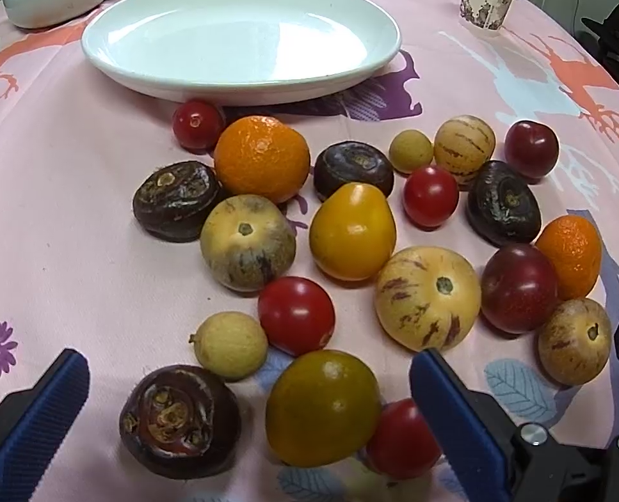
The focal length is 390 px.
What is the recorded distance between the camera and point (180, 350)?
150 mm

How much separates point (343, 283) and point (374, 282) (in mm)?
15

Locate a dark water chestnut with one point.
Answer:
[178, 420]

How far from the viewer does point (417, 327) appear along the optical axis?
5.63 inches

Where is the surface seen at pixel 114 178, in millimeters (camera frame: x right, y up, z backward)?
(-107, 41, -197)

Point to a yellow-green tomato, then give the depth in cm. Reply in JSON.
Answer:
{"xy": [322, 408], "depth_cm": 11.4}

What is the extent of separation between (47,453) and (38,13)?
45.0 cm

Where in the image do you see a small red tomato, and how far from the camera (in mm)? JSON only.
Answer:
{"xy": [402, 437], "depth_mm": 121}

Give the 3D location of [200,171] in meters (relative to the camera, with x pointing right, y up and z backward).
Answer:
(-0.051, 0.038, -0.178)

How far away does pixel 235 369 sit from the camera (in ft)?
0.436

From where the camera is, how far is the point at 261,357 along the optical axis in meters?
0.136

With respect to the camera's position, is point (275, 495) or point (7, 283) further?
point (7, 283)

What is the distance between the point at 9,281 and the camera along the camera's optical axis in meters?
0.151

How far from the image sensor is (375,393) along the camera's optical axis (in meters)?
0.124

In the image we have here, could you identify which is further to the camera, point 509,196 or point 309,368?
point 509,196

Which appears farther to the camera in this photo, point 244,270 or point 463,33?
point 463,33

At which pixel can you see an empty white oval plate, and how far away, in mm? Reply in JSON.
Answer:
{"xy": [241, 37], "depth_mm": 297}

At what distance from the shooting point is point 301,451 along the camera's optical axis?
0.367ft

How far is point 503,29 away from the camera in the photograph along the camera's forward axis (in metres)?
0.402

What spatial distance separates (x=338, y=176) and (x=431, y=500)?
15.0 cm

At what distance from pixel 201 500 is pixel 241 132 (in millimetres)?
155
